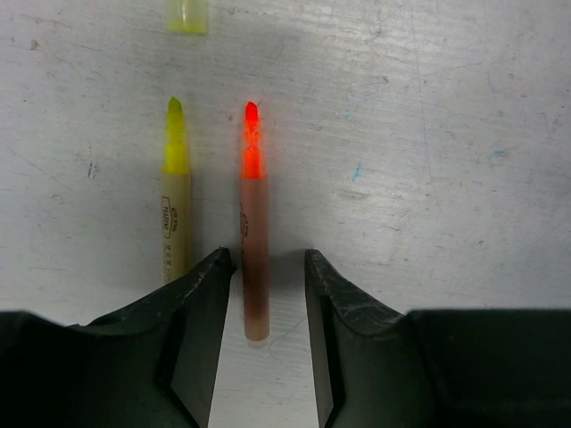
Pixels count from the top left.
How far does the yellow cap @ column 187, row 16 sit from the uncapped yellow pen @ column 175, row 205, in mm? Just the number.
66
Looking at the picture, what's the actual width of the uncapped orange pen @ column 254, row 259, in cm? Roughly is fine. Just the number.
1
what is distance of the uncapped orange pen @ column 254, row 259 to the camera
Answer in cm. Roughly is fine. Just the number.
15
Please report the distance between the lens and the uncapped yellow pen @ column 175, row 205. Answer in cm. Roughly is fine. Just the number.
14
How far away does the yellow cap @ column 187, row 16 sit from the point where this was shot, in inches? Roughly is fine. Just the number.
5
